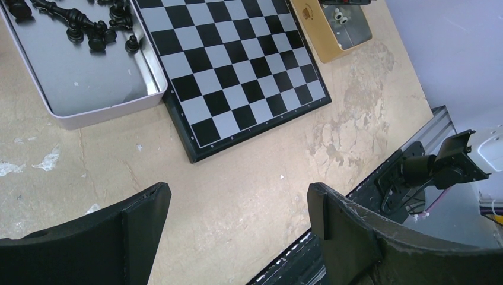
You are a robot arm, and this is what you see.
- the black-and-white checked board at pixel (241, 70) distance along gripper axis: 0.26 m
- the black-and-white checked board side relative to gripper (left/right): left
